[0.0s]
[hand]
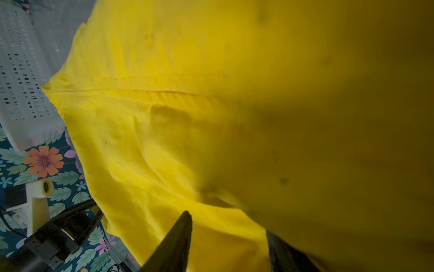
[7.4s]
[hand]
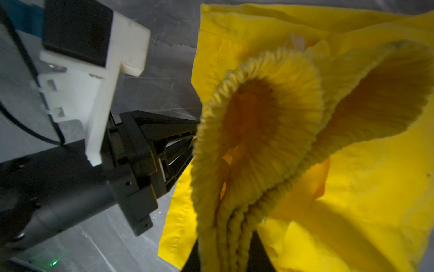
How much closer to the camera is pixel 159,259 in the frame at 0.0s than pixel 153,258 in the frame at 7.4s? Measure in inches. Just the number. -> 7.1
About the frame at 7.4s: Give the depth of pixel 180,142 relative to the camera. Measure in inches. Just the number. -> 6.8
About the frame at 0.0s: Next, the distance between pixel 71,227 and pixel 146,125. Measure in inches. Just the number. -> 11.7
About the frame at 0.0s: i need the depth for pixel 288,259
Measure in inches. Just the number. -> 2.6
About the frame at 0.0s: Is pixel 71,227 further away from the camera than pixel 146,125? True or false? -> true
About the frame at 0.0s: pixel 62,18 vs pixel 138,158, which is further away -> pixel 62,18
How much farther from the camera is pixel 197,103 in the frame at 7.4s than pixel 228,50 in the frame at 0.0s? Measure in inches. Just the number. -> 4.8
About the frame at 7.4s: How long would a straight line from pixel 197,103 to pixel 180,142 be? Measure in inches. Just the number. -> 2.0
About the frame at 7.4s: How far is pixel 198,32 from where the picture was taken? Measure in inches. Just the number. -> 6.9
